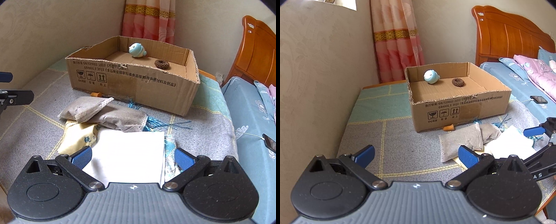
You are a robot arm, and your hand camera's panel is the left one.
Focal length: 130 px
[request] Tell me the distance between the camera and the white folded cloth near [127, 155]. Answer in millimetres. Just the number.
[reply] 156
[request] Find the distance between the yellow cloth near [77, 136] and the camera. Answer in millimetres. Just the number.
[reply] 156
[request] Tell me how far it is between the open cardboard box near [138, 86] and the yellow cloth near [77, 136]. Answer in millimetres. Just the number.
[reply] 123
[request] The open cardboard box near [138, 86] or the pale blue round toy near [137, 50]: which one is nearer the camera?
[reply] open cardboard box
[request] What is the Euclidean distance between the pale blue round toy near [137, 50] and the white folded cloth near [127, 155], in millimetres? Just the number.
[reply] 311
